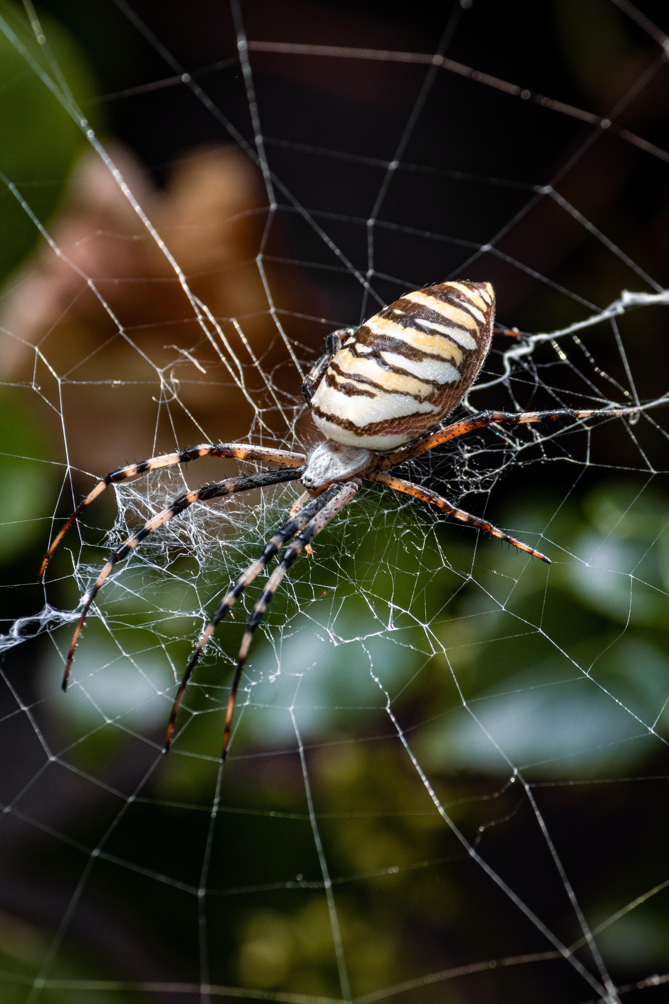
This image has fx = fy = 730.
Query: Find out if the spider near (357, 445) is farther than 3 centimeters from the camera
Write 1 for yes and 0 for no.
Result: 1
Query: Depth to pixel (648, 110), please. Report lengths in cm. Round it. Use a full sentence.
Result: The scene depth at pixel (648, 110) is 6 centimeters.
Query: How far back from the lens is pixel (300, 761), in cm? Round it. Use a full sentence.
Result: Pixel (300, 761) is at a depth of 5 centimeters.
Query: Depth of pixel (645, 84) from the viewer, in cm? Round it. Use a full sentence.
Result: Pixel (645, 84) appears at a camera distance of 6 centimeters.
